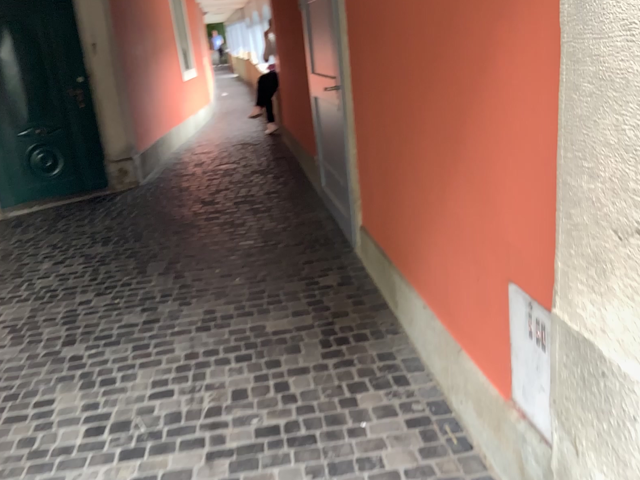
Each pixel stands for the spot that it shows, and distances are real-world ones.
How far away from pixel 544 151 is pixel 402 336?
168 centimetres

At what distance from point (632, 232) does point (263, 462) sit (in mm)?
1585

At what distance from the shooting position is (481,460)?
2.16 metres

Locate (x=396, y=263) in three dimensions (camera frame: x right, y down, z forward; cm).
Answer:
(35, 11, 296)

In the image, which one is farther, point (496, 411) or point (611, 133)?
point (496, 411)

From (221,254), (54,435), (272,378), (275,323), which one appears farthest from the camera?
(221,254)

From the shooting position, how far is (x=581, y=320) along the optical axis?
1355mm

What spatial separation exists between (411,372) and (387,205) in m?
0.77

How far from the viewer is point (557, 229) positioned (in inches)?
56.3

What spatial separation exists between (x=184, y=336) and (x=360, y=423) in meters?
1.21

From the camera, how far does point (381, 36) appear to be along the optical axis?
269 cm

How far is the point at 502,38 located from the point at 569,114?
42 cm

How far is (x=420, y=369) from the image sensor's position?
276 centimetres

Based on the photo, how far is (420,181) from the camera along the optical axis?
2.47 m

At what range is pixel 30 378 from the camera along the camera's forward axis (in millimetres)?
3001

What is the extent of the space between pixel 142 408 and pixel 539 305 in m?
1.76

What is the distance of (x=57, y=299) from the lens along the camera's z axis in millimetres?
3924

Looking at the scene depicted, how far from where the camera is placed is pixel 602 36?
1156 millimetres

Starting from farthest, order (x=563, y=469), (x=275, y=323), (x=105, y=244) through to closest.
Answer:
(x=105, y=244) > (x=275, y=323) > (x=563, y=469)

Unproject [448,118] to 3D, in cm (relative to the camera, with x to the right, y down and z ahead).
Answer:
(41, -39, 208)

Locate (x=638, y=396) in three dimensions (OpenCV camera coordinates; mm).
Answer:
(590, 290, 1195)

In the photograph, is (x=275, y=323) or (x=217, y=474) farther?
(x=275, y=323)

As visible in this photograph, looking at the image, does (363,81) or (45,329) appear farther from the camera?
(45,329)
